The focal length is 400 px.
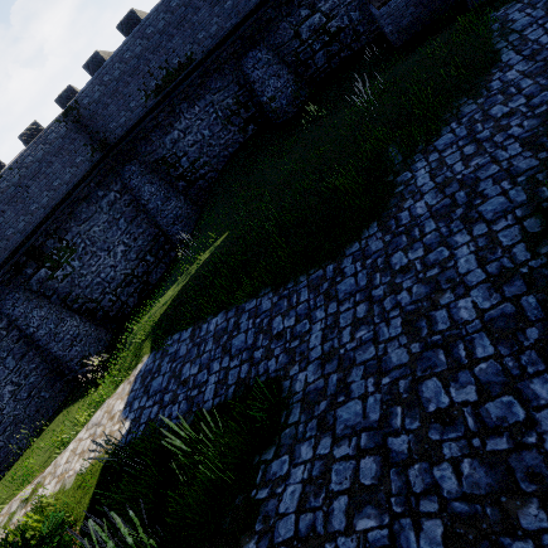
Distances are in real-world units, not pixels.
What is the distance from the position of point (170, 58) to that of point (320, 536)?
17.5 m

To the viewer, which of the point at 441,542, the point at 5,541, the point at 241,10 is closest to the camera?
the point at 441,542

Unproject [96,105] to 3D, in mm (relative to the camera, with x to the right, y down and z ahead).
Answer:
(-8249, -7842, 17641)

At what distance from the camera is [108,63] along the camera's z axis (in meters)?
16.4

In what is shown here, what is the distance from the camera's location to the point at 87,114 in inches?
706

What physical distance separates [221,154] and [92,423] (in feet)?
44.0

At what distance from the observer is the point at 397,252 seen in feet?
24.1

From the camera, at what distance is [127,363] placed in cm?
1187

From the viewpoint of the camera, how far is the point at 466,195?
7.07m

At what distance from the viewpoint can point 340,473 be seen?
4794 millimetres

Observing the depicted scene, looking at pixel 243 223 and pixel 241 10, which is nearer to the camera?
pixel 243 223

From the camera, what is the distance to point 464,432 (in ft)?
14.6

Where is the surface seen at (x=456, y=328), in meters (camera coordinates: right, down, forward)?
(2.34, 0.67, 5.42)

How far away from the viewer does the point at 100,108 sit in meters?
17.8

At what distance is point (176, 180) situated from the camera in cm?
2079

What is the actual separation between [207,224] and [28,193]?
850 centimetres

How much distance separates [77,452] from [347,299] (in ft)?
27.7

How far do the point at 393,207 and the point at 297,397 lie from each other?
4276mm

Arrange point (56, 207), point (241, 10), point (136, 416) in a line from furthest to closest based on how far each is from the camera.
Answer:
point (56, 207) > point (241, 10) > point (136, 416)

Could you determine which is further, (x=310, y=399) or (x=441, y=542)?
(x=310, y=399)

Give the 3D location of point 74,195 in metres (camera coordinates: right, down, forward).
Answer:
(-9.67, -3.82, 18.78)

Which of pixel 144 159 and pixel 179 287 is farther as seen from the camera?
pixel 144 159

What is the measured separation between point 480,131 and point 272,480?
24.0 feet
